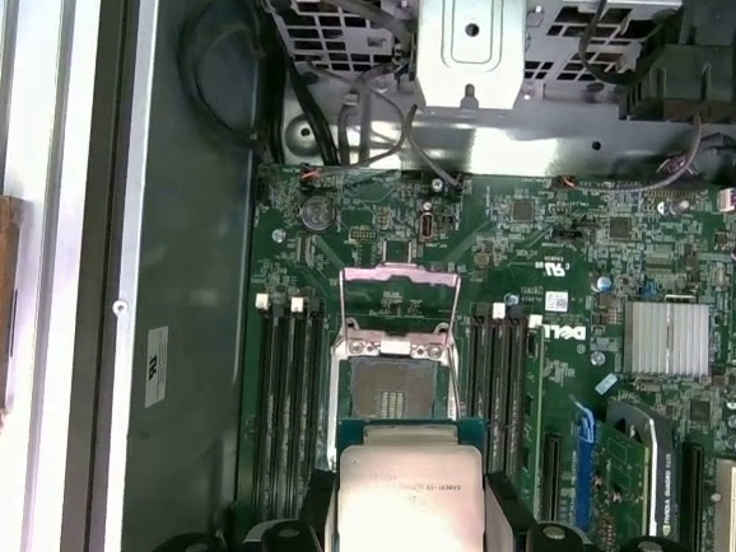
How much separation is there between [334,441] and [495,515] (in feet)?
0.596

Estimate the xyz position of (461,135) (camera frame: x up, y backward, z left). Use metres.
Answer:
(0.090, -0.319, -0.060)

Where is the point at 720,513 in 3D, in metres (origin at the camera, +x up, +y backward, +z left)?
(-0.137, -0.282, -0.204)

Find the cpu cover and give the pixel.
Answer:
(371, 274)

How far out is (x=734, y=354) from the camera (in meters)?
0.288

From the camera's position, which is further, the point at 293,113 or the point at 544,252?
the point at 293,113

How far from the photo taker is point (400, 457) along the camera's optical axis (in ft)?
0.480

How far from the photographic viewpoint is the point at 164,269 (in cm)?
20.3

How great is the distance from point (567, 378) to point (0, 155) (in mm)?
397

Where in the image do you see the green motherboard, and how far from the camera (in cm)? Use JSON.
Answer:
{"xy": [545, 257], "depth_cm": 29.9}

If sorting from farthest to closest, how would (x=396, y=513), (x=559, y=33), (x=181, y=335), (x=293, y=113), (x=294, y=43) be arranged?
(x=293, y=113)
(x=294, y=43)
(x=559, y=33)
(x=181, y=335)
(x=396, y=513)

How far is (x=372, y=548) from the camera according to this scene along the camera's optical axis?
0.468ft

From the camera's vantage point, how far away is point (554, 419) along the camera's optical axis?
294mm

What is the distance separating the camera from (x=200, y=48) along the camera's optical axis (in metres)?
0.204

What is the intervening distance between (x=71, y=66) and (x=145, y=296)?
246 millimetres

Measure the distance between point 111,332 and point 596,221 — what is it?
0.861 ft

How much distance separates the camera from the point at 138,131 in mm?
161

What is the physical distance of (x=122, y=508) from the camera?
0.157 m
